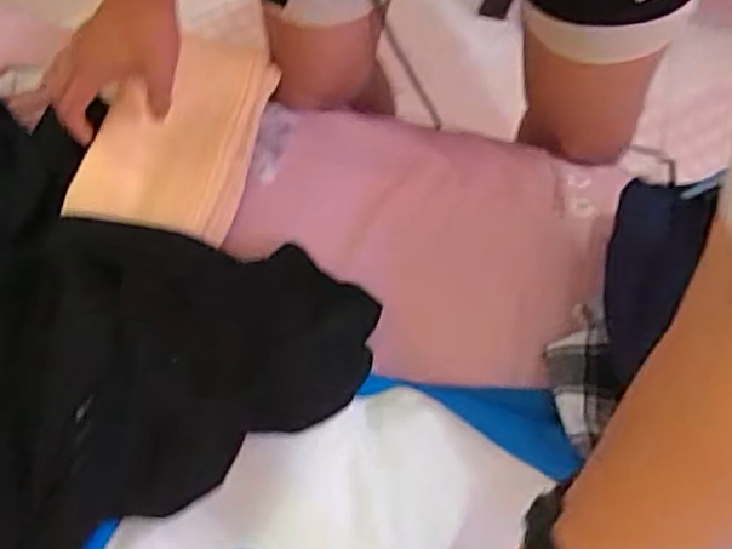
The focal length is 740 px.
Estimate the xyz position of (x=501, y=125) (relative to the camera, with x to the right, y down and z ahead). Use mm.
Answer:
(218, -253, 1303)

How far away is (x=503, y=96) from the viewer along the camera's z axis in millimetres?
1303

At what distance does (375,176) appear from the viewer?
0.710m

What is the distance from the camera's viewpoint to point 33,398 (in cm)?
51.7

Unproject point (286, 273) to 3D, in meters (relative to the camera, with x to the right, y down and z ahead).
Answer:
(-0.070, -0.002, 0.633)

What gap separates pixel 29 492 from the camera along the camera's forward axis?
49.6cm

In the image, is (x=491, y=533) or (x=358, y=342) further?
(x=358, y=342)

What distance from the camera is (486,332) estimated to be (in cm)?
66.3

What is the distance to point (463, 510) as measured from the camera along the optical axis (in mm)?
565

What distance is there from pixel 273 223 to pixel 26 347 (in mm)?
238

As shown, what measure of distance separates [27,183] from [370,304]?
1.017 ft

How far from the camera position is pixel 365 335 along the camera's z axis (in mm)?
621

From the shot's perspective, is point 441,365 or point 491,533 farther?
point 441,365

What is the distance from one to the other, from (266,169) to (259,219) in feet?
0.182

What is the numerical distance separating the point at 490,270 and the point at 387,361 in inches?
5.35

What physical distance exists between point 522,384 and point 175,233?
1.022ft

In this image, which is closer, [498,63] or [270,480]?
[270,480]

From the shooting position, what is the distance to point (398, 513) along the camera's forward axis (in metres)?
0.568

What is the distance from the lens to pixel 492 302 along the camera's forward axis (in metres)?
0.676

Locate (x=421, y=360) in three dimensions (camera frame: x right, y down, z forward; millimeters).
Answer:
(42, 70, 637)

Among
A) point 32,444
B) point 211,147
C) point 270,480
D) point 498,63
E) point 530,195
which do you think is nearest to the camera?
point 32,444

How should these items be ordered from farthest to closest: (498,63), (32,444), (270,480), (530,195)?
(498,63)
(530,195)
(270,480)
(32,444)

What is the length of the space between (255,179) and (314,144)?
71mm
